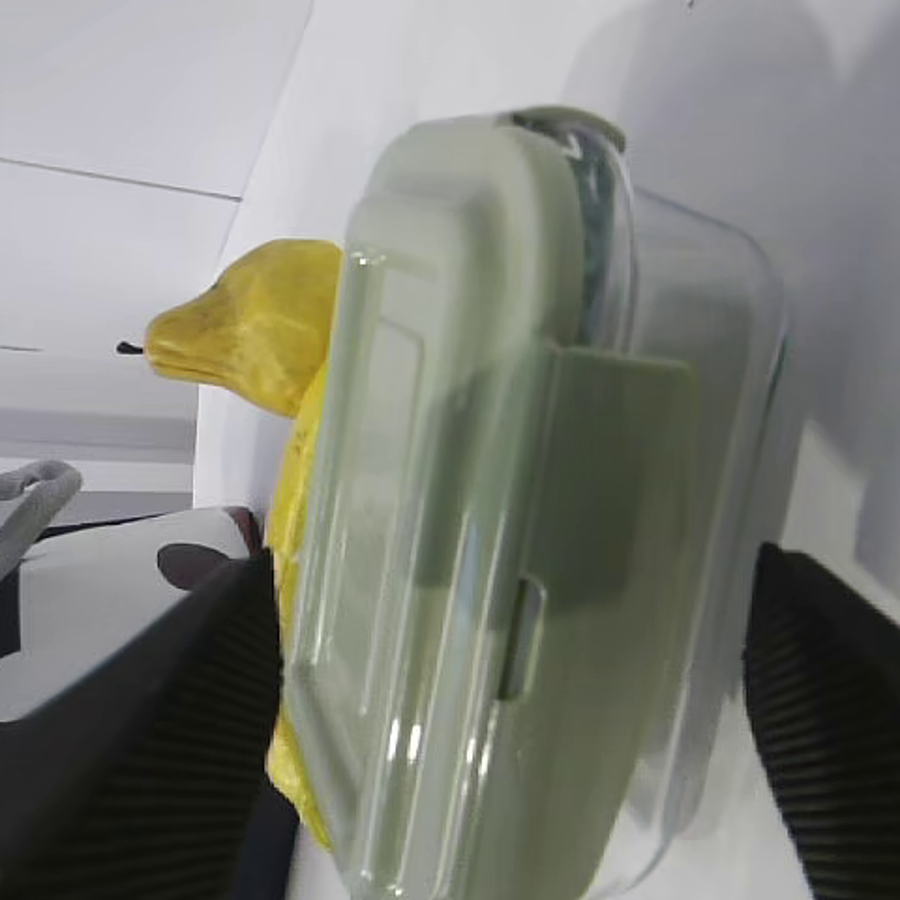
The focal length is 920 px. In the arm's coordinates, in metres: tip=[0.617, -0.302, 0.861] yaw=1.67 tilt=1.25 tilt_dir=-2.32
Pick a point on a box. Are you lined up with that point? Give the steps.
Box: at (533, 527)
Where the gripper would land if it went straight down: (822, 631)
Error right in the picture ≈ -0.002 m
Error up in the picture ≈ 0.011 m
Picture right, in the arm's axes = (cos(yaw), sin(yaw)) = (cos(1.67), sin(1.67)) = (-0.099, 0.995)
Picture up, in the arm's axes = (-sin(yaw), cos(yaw)) = (-0.995, -0.099)
Move = error right × picture right + error up × picture up = -0.002 × (-0.099, 0.995) + 0.011 × (-0.995, -0.099) = (-0.011, -0.003) m
Goal = tip + move = (0.617, -0.302) + (-0.011, -0.003) = (0.606, -0.305) m
Length of the move = √((-0.011)² + (-0.003)²) = 0.011 m
Lined up (within 0.02 m)? 0.011 < 0.02, so yes
